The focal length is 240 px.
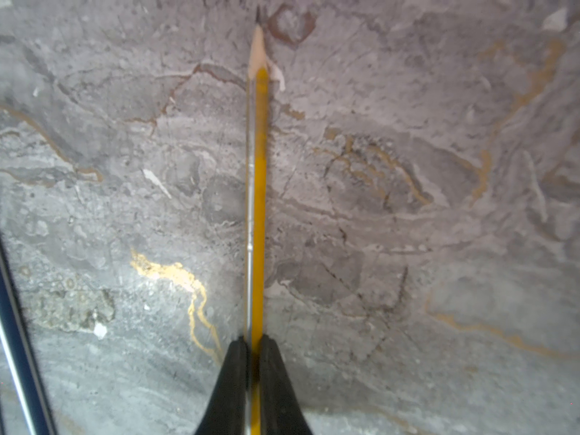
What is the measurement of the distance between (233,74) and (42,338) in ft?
0.43

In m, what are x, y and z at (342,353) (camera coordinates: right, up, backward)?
(0.019, -0.050, -0.100)

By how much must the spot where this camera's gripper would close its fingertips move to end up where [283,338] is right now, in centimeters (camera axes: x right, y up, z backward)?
(1.0, 0.5, -0.3)

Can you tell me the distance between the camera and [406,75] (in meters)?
0.08

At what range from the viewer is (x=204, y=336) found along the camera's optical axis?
0.315 ft

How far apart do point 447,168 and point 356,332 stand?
0.06 metres

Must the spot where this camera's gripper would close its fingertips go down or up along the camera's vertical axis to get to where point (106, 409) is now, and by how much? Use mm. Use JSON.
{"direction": "down", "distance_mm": 32}

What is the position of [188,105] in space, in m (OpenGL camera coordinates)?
(-0.036, 0.037, -0.081)

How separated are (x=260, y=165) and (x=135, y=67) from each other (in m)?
0.06

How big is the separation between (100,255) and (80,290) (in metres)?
0.02

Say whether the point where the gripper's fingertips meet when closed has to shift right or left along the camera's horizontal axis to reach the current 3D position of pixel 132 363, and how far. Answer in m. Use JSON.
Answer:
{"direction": "left", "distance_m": 0.054}

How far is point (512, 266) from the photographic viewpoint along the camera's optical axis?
9.6 cm

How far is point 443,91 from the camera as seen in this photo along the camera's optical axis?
8.5 cm

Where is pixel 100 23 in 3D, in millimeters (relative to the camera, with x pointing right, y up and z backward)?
(-66, 63, -75)

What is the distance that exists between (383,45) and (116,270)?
0.12 metres

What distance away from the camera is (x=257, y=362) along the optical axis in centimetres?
9.3

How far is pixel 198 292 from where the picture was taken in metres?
0.09

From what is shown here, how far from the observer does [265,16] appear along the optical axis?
0.255 ft

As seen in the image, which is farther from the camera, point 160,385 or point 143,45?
point 160,385

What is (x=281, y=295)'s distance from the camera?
3.72 inches

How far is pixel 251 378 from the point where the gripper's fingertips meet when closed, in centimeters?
0.8

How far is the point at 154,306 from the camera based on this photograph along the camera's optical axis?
0.09 metres

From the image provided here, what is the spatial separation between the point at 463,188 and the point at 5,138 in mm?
169

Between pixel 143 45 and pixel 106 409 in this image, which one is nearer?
pixel 143 45

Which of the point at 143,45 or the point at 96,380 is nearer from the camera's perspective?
the point at 143,45
